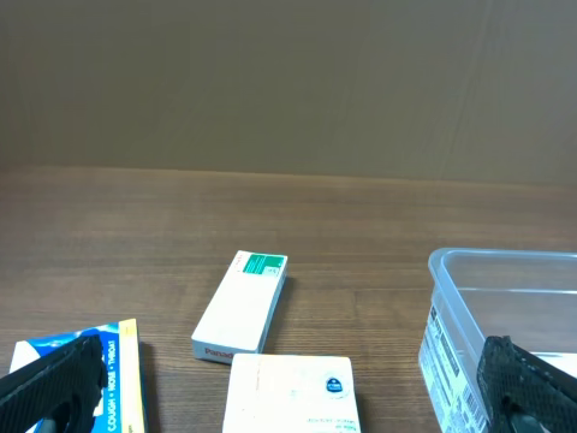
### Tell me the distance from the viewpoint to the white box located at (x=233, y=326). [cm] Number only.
30.0

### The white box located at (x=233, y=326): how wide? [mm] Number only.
51

